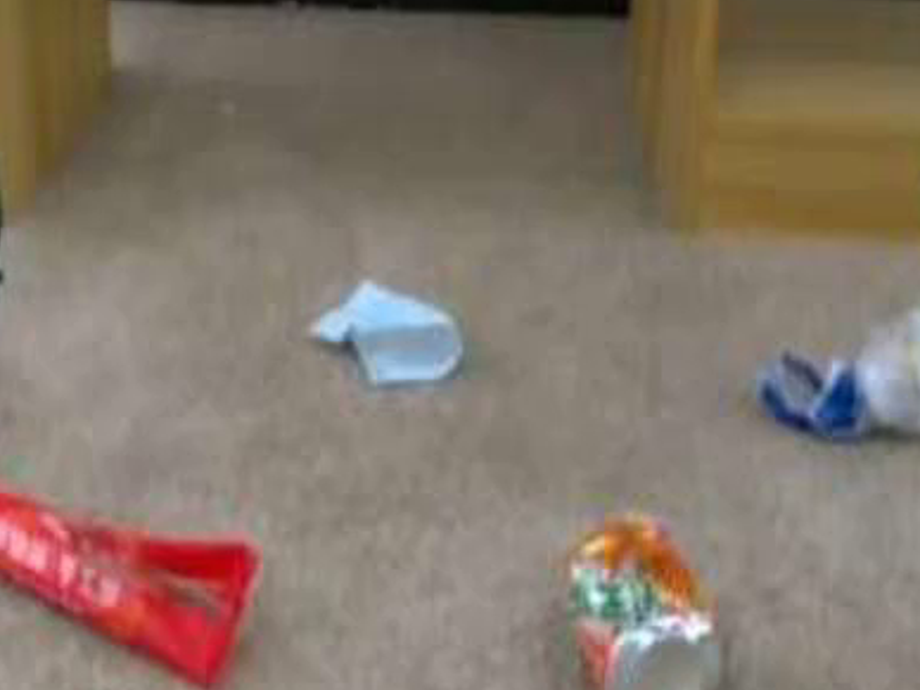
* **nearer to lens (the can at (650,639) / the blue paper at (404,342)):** The can
